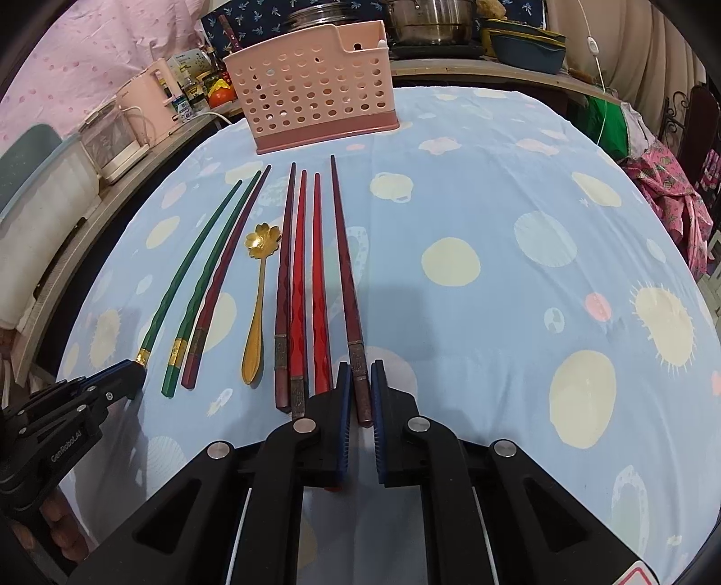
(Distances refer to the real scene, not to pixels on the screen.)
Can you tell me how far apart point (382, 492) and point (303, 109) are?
0.35 m

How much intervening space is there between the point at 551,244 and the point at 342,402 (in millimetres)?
157

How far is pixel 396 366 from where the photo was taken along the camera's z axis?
4.98 inches

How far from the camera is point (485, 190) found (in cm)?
18.3

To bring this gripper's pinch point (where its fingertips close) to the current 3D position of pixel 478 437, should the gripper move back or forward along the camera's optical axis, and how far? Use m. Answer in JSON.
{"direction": "back", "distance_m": 0.029}

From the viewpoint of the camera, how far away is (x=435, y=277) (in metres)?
0.15

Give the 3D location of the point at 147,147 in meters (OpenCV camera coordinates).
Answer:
(-0.543, -0.393, 0.464)

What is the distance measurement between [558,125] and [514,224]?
0.28 metres

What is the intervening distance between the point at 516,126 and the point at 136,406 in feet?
1.52

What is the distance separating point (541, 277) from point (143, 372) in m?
0.27

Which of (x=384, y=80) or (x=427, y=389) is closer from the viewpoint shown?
(x=427, y=389)

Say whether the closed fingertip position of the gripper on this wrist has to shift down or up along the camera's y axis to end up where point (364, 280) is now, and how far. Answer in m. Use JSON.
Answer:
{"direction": "up", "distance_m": 0.049}

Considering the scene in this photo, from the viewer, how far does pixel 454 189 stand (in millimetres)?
189

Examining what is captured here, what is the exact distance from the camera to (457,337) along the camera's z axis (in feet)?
0.42

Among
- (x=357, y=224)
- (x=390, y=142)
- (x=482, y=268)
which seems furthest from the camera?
(x=390, y=142)

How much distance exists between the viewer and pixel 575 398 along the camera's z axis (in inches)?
3.80

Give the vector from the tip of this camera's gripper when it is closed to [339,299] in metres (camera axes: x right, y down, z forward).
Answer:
(-0.013, -0.038, 0.025)

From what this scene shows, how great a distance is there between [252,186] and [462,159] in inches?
8.01

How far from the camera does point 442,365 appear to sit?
0.12 meters

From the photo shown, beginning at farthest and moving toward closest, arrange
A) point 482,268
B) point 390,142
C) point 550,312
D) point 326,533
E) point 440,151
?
1. point 390,142
2. point 440,151
3. point 482,268
4. point 550,312
5. point 326,533

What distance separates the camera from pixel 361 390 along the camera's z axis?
0.398 ft

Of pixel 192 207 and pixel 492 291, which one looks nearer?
pixel 492 291

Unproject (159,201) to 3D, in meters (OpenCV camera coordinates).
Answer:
(-0.297, -0.147, 0.309)

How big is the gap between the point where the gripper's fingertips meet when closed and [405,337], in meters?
0.03

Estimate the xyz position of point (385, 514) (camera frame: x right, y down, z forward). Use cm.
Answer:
(0.9, 8.6, 8.9)

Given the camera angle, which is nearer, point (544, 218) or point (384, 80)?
point (544, 218)

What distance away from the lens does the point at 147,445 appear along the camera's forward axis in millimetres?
119
